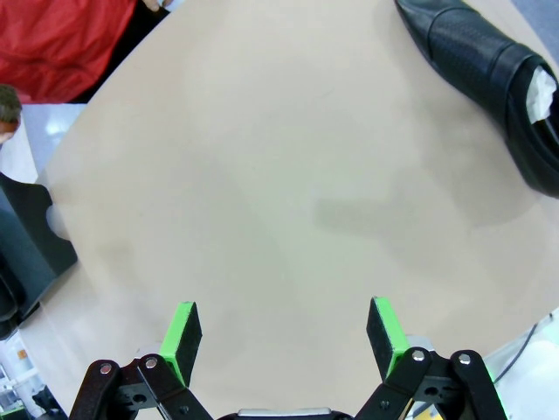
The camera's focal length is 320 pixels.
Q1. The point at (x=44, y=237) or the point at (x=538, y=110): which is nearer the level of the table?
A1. the point at (x=44, y=237)

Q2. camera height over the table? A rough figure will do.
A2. 0.33 m

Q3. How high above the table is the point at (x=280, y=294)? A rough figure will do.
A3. 0.00 m

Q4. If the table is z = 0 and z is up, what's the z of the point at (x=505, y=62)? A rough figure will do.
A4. 0.09 m

